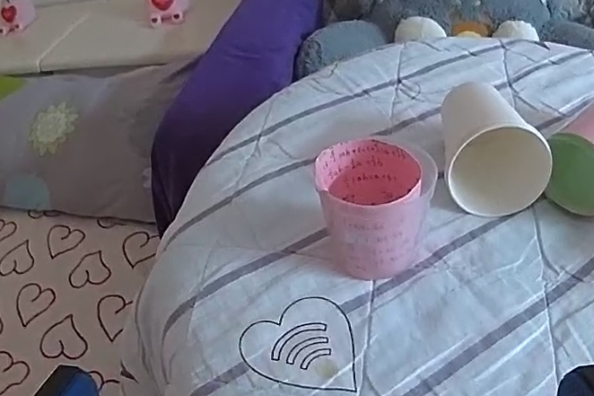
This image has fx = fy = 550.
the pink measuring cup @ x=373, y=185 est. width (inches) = 2.4
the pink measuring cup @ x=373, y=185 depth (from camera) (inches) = 13.9
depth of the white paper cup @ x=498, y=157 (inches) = 14.2
